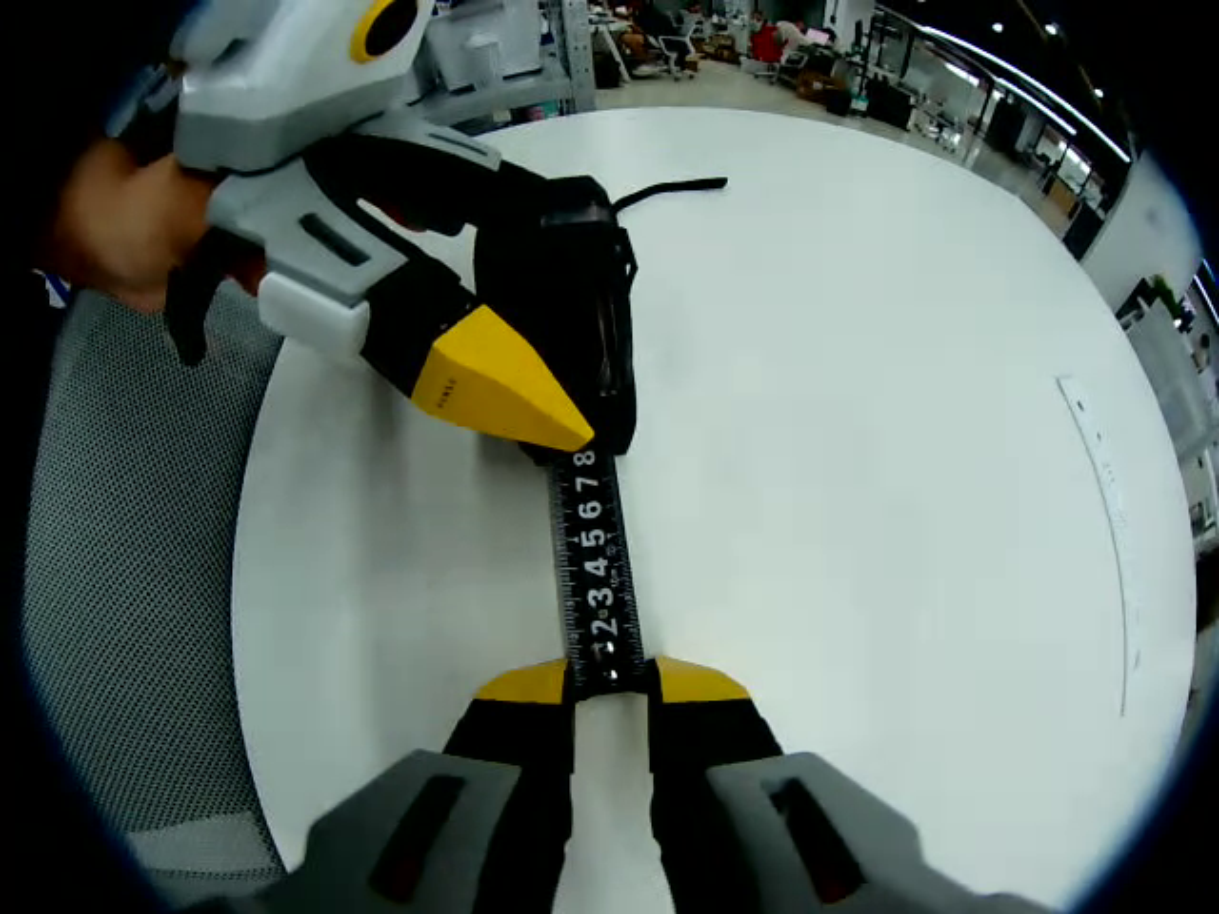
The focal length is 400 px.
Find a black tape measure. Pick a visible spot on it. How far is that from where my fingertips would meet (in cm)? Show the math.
Where the fingertips would meet: at (627, 655), depth ≈ 12.5 cm
Black tape measure: at (606, 657), depth ≈ 11.2 cm
Forward = object depth − fingertip depth = 11.2 − 12.5 = -1.3 cm
Right of the fingertips ≈ -0.7 cm
Down from the fingertips ≈ -0.6 cm
Distance = √(forward² + right² + down²) = √((-1.3)² + (-0.7)² + (-0.6)²) = 1.6 cm
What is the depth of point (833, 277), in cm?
19.3
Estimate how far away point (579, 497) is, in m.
0.136
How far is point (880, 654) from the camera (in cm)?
11.7
